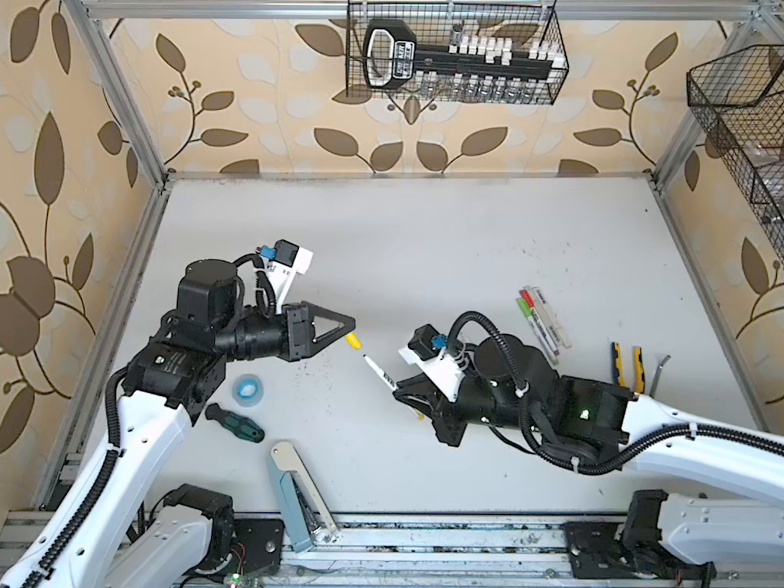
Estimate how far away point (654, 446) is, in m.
0.498
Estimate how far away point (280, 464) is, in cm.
79.9
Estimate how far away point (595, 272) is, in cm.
106.3
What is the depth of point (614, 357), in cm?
93.2
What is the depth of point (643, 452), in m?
0.503
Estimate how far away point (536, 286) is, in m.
1.039
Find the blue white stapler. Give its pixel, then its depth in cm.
(310, 522), 75.1 cm
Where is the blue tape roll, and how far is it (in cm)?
(247, 389), 91.1 cm
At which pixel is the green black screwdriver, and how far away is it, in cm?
(244, 427), 84.7 cm
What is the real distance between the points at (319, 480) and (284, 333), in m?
0.324
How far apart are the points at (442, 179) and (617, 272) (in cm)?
43.0
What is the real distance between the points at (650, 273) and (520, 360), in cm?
65.0
